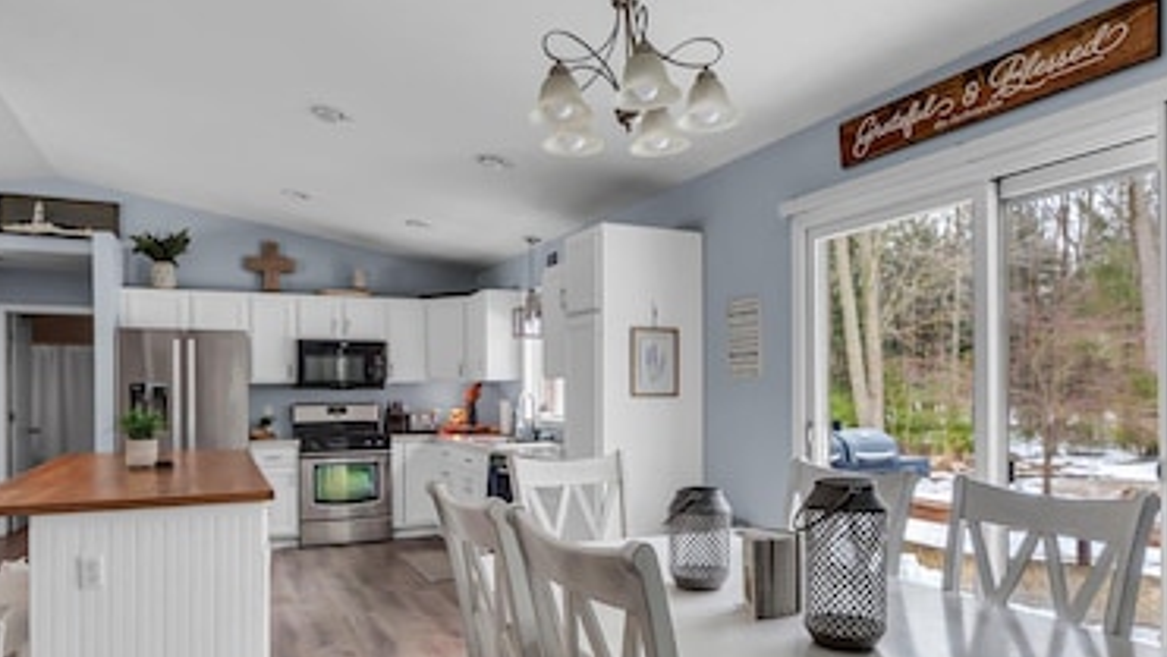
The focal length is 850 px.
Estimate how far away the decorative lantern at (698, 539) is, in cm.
199.7
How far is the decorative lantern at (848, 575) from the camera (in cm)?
151.2
